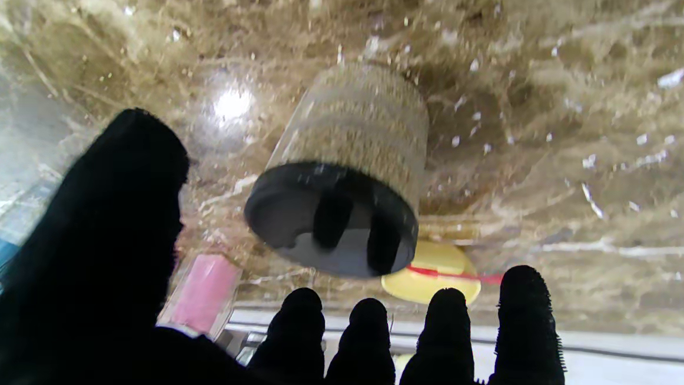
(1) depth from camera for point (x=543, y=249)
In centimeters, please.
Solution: That's 28.8 centimeters.
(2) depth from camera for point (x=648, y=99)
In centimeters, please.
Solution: That's 16.4 centimeters.
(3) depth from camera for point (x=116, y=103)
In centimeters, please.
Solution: That's 24.5 centimeters.
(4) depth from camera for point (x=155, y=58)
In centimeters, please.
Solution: That's 20.4 centimeters.
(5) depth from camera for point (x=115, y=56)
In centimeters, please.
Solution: That's 21.0 centimeters.
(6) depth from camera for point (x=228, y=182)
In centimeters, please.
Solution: That's 30.0 centimeters.
